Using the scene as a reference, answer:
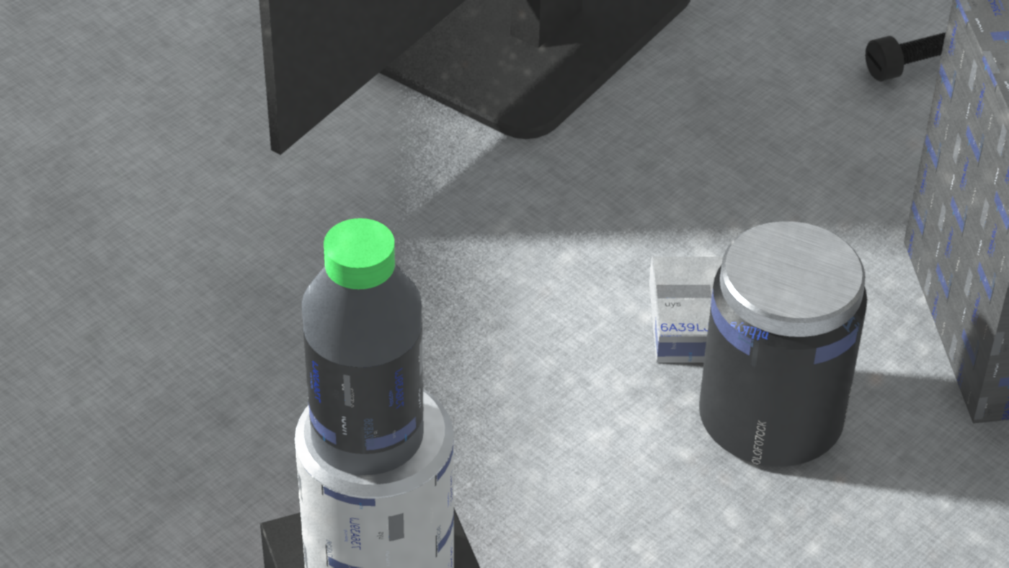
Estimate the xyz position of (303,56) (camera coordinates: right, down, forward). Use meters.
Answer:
(-0.125, -0.141, 1.375)

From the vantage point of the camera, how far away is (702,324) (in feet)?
4.50

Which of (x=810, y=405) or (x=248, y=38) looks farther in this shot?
(x=248, y=38)

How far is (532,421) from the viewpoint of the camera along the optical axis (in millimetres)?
1348

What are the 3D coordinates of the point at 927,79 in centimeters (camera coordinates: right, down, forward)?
(30.3, -14.6, 158.1)

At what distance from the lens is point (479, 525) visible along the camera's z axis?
4.235ft

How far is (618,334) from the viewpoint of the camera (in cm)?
140.0

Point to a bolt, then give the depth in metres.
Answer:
[896, 55], 1.559 metres

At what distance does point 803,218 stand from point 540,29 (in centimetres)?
24.1

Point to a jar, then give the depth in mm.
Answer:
(782, 343), 1246 mm

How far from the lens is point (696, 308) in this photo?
138.1cm

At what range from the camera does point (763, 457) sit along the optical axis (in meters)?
1.31

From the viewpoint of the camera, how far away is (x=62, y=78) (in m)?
1.57

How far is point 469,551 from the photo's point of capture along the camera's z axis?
1.12 m

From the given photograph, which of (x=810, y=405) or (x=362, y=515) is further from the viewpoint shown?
(x=810, y=405)

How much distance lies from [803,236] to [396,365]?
1.273 ft

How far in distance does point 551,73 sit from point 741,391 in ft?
1.20

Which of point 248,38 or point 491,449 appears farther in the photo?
point 248,38

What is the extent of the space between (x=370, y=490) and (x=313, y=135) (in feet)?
1.84
